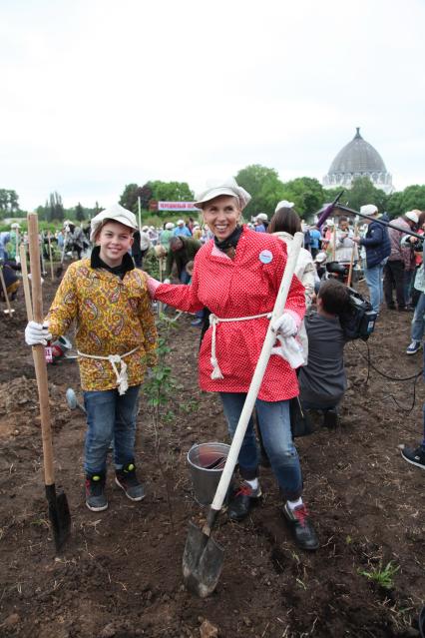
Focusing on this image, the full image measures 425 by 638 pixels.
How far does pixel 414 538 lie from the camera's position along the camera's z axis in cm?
279

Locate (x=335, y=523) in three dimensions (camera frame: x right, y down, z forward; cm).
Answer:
(82, 136, 291)

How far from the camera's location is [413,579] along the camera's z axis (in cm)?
249

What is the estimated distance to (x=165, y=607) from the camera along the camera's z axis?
2.30m

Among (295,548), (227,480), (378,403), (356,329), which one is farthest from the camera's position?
(378,403)

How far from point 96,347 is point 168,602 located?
147 cm

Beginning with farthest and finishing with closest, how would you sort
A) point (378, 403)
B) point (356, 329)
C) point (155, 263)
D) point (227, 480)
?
point (155, 263) > point (378, 403) > point (356, 329) > point (227, 480)

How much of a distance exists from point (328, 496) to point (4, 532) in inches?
87.7

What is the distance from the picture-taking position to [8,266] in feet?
34.0

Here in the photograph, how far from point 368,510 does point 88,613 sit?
1907 millimetres

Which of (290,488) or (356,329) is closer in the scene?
(290,488)

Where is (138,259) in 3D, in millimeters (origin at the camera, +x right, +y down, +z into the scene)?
(-2063, -1662, 12188)

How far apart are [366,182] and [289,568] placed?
272ft

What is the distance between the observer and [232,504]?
299 cm

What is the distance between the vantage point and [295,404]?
2.84m

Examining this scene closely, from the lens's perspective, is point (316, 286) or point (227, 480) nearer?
point (227, 480)

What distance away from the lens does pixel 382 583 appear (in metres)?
2.43

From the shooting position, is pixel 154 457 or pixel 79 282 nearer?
pixel 79 282

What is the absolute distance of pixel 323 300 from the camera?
3.75 meters

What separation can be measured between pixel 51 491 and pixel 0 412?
244 centimetres

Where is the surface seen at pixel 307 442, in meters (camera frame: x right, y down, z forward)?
(0.85, 1.11, 3.92)

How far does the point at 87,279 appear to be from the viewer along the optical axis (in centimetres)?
264

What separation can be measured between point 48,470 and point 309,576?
1.61m
